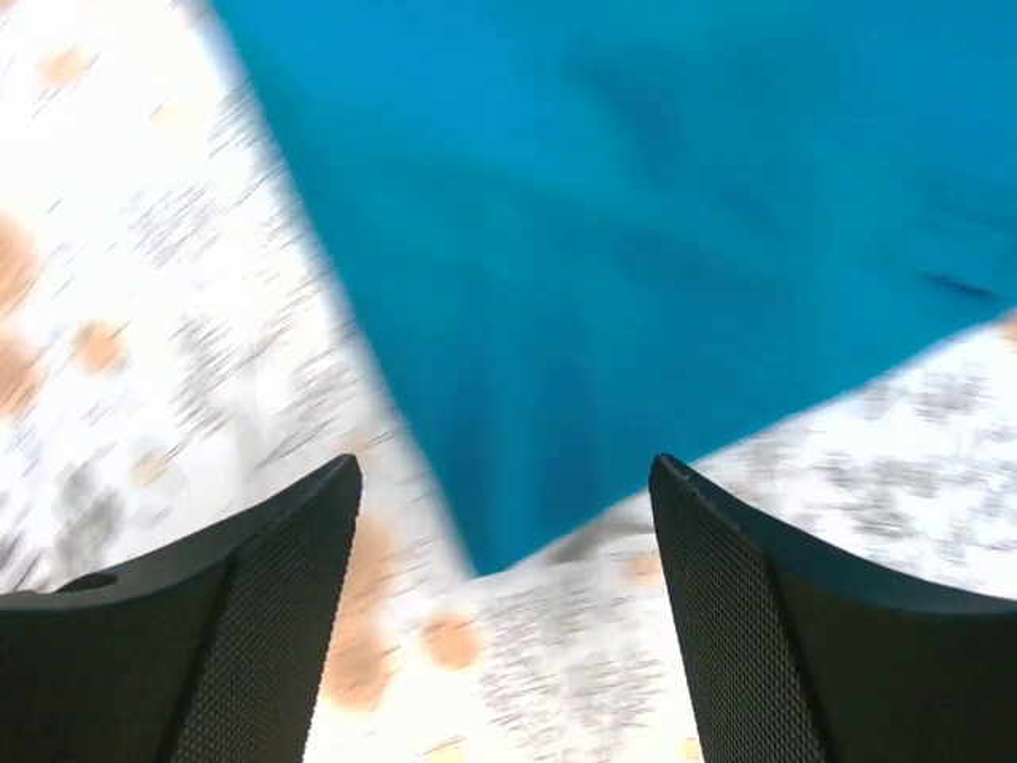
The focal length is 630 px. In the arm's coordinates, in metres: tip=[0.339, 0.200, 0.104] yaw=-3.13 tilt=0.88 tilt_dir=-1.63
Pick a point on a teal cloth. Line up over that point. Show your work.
Teal cloth: at (626, 231)
Where the gripper would land: (485, 440)
Error right in the picture: about 0.052 m
Error up in the picture: about 0.079 m
Picture right, in the arm's axes = (cos(yaw), sin(yaw)) = (cos(-3.13), sin(-3.13)) = (-1.000, -0.012)
Picture up, in the arm's axes = (-sin(yaw), cos(yaw)) = (0.012, -1.000)
Move = error right * picture right + error up * picture up = 0.052 * (-1.000, -0.012) + 0.079 * (0.012, -1.000) = (-0.051, -0.080) m
New position = tip + move = (0.339, 0.200) + (-0.051, -0.080) = (0.288, 0.120) m
Length of the move = sqrt((-0.051)^2 + (-0.080)^2) = 0.095 m
Lined up before the move (within 0.02 m)? 0.095 >= 0.02, so no
